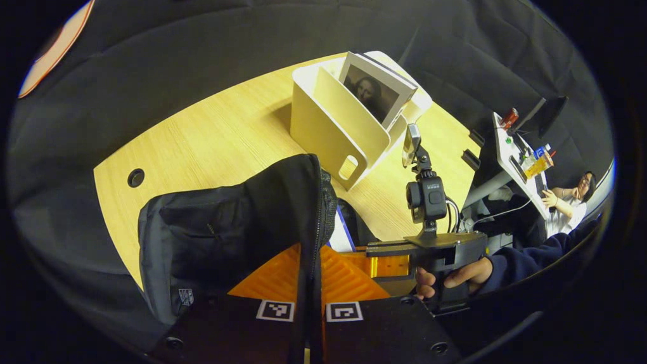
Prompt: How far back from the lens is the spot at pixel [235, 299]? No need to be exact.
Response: Depth: 6 centimetres.

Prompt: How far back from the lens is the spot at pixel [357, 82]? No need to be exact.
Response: Depth: 41 centimetres.

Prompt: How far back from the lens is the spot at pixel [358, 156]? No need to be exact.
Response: Depth: 36 centimetres.

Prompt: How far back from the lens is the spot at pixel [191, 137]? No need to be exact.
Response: Depth: 46 centimetres.

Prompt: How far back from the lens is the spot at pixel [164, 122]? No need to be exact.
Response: Depth: 45 centimetres.

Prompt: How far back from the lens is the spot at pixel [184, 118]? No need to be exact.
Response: Depth: 47 centimetres.

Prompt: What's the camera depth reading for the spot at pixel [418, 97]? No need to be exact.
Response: That's 45 centimetres.

